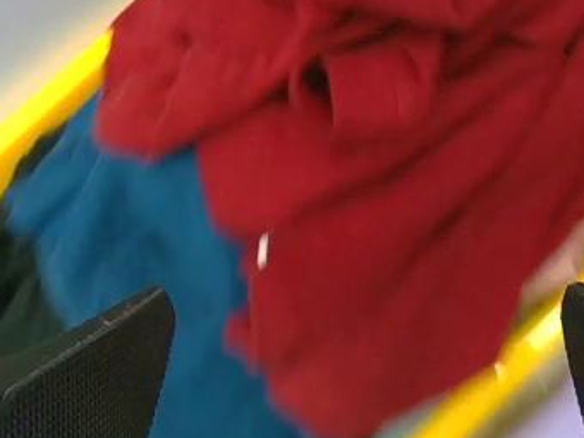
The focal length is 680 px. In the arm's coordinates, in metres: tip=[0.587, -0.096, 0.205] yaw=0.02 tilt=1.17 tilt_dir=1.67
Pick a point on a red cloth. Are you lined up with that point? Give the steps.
Red cloth: at (413, 85)
Where the gripper would land, going straight down: (417, 342)
Gap right in the image ~ 0.007 m
Gap up in the image ~ 0.072 m
Image right, in the arm's axes = (cos(yaw), sin(yaw)) = (cos(0.02), sin(0.02)) = (1.000, 0.020)
Image up, in the arm's axes = (-sin(yaw), cos(yaw)) = (-0.020, 1.000)
Move = gap right * image right + gap up * image up = 0.007 * (1.000, 0.020) + 0.072 * (-0.020, 1.000) = (0.006, 0.072) m
Target = tip + move = (0.587, -0.096) + (0.006, 0.072) = (0.593, -0.024) m
Distance to move = sqrt(0.006**2 + 0.072**2) = 0.072 m
Lined up (within 0.02 m)? 0.072 >= 0.02, so no
